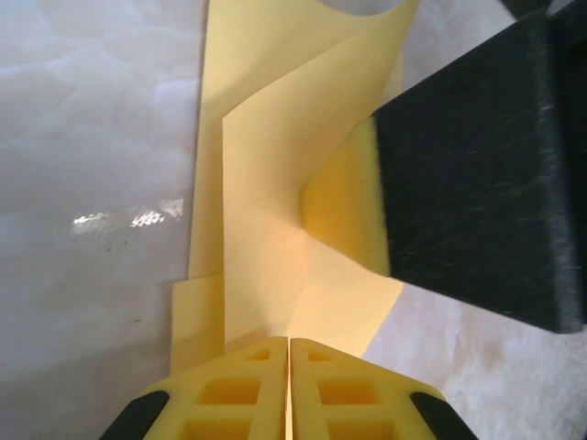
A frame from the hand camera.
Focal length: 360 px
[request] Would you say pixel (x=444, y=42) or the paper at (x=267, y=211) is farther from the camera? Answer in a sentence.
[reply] Ranking pixel (x=444, y=42) and the paper at (x=267, y=211) by depth, the farther comes out as pixel (x=444, y=42).
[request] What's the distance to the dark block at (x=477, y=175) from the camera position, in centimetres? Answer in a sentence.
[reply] The camera sees the dark block at (x=477, y=175) at a depth of 6.1 cm.
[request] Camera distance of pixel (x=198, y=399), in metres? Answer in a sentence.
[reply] Seen from the camera, pixel (x=198, y=399) lies at a depth of 0.064 m.
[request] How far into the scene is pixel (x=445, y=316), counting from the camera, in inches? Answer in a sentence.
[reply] In camera coordinates, pixel (x=445, y=316) has a depth of 7.0 in.
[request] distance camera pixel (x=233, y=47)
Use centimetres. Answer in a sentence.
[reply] Pixel (x=233, y=47) has a depth from the camera of 10.5 cm.
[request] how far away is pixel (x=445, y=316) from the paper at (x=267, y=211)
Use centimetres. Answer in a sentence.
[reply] The paper at (x=267, y=211) and pixel (x=445, y=316) sit about 11.8 cm from each other.
